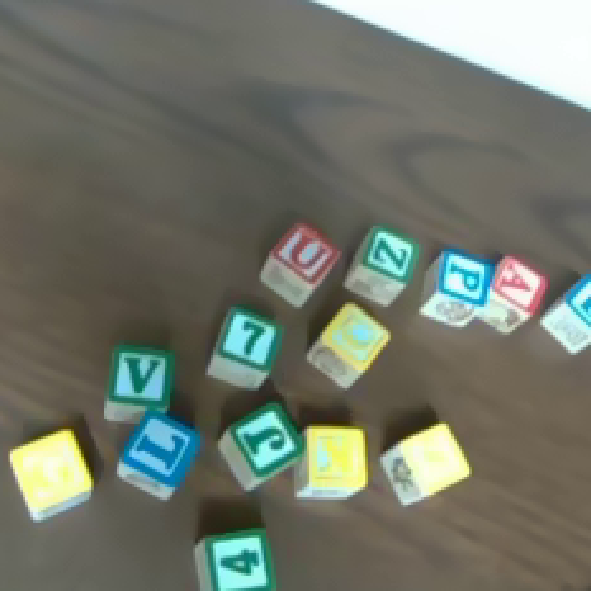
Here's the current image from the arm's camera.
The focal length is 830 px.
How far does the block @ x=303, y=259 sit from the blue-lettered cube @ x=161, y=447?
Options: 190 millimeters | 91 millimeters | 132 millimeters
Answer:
132 millimeters
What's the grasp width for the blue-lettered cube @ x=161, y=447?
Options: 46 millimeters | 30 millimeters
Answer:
30 millimeters
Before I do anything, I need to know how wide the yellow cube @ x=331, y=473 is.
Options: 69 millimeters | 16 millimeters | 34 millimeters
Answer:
34 millimeters
